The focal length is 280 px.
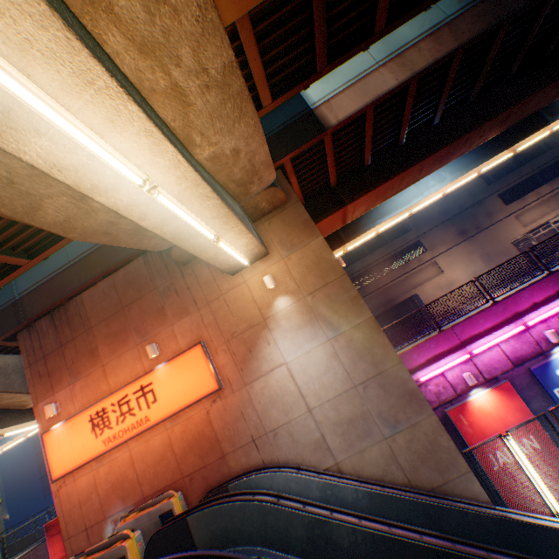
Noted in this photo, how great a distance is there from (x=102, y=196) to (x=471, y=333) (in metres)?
13.2

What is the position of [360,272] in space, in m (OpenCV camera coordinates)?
(9.65, -0.78, 33.38)

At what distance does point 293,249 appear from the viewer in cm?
934

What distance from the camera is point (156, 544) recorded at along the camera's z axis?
6098 millimetres

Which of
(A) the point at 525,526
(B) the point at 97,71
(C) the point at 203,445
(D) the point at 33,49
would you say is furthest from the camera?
(C) the point at 203,445

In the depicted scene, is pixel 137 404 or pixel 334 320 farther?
pixel 137 404

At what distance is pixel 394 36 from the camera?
10148 mm

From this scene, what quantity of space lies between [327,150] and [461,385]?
35.2 feet

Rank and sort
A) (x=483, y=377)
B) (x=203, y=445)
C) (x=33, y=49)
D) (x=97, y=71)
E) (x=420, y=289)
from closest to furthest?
(x=33, y=49) < (x=97, y=71) < (x=203, y=445) < (x=483, y=377) < (x=420, y=289)

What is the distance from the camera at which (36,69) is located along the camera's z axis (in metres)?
2.69

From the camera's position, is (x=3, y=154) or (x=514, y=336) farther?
(x=514, y=336)

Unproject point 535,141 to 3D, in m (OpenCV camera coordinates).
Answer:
(16.87, -9.11, 18.39)

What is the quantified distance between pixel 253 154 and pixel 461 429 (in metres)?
12.3

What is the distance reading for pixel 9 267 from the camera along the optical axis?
885 centimetres

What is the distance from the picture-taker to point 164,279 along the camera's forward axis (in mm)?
10203

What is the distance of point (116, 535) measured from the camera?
257 inches

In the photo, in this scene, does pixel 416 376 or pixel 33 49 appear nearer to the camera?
pixel 33 49

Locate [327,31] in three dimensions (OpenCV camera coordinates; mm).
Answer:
(1204, -6286, 7070)

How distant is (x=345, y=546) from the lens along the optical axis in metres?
5.34

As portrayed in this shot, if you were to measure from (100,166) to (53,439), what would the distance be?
10.6 m

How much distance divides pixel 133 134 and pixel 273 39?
5211 millimetres

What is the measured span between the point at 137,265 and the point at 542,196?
40563mm

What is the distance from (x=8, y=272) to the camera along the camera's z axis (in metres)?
8.85
